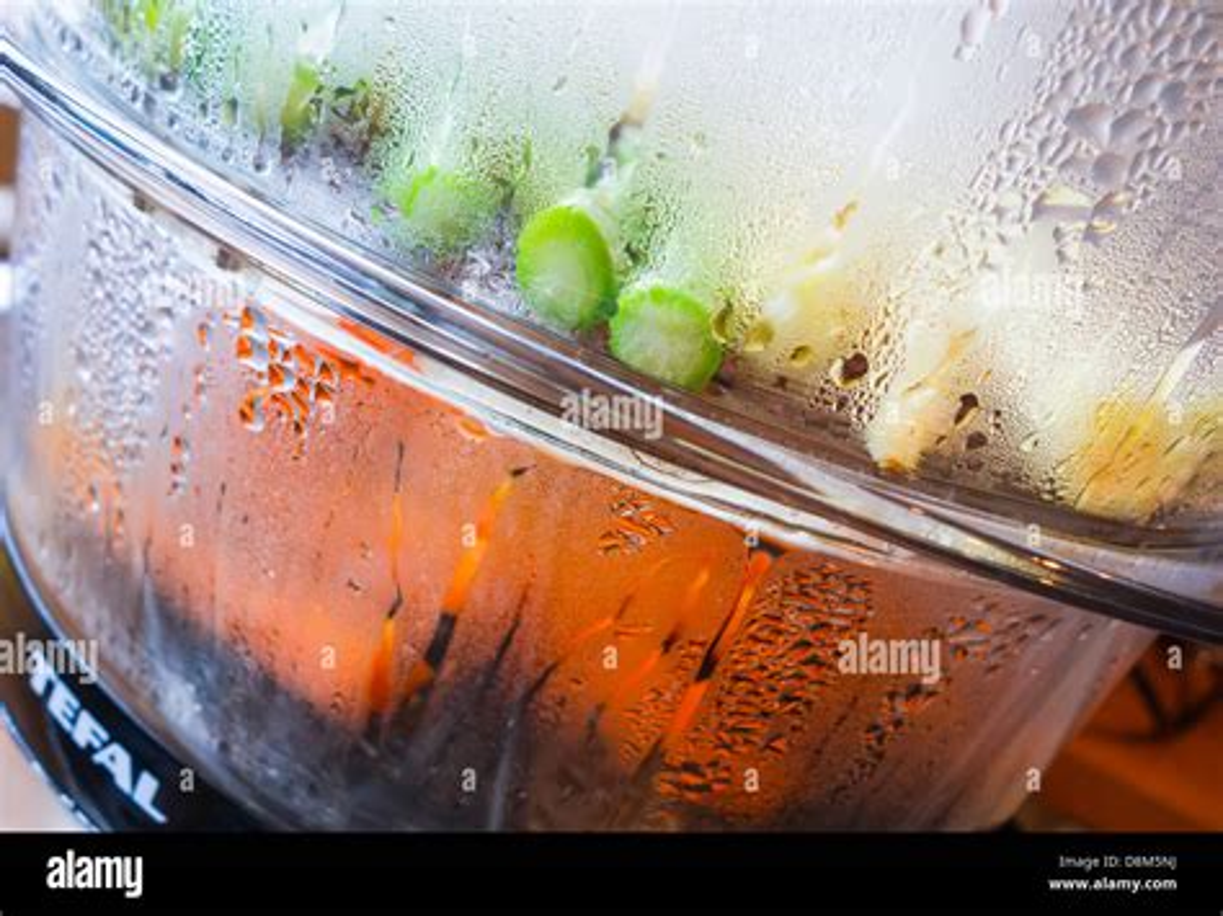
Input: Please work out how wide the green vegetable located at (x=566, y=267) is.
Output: about 1.7 centimeters
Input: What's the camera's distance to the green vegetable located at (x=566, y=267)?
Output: about 35.5 centimeters
